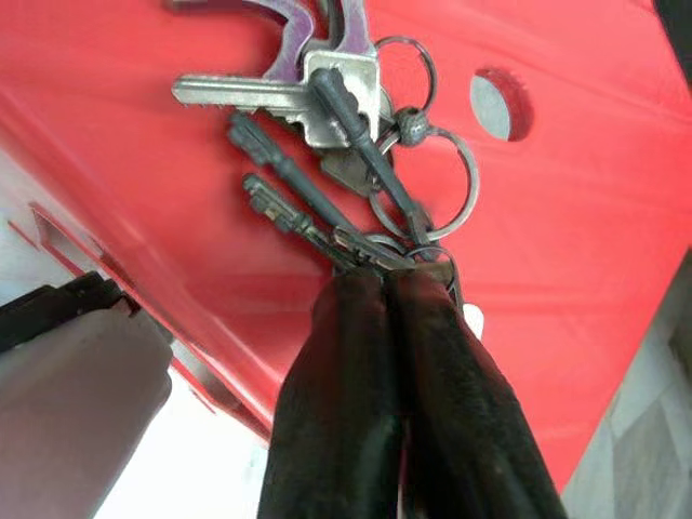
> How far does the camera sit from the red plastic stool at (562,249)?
Approximately 6 inches.
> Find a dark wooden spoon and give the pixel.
Not visible.
